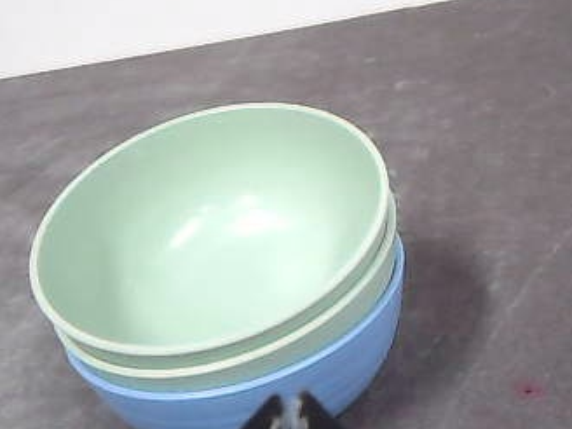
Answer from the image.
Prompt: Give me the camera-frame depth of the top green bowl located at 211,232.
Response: 37.6 cm

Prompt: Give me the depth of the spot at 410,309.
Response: 35.5 cm

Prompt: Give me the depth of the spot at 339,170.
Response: 31.4 cm

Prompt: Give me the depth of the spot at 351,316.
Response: 26.0 cm

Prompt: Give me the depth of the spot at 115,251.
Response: 34.3 cm

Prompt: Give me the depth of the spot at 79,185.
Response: 31.1 cm

